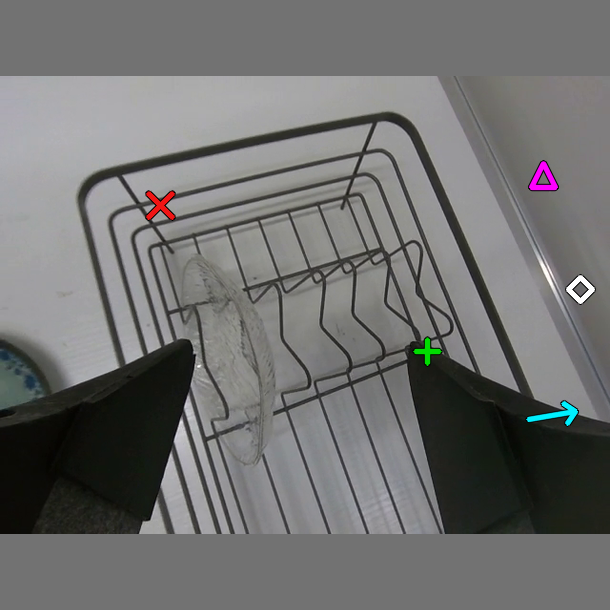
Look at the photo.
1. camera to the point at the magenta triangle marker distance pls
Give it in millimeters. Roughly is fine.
439
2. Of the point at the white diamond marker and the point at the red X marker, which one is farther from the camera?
point at the white diamond marker
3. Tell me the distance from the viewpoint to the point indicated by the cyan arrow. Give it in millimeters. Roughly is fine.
388
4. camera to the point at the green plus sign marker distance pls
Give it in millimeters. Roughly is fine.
129
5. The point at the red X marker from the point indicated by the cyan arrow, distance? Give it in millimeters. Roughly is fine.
470
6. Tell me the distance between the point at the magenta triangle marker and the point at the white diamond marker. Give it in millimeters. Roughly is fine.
141
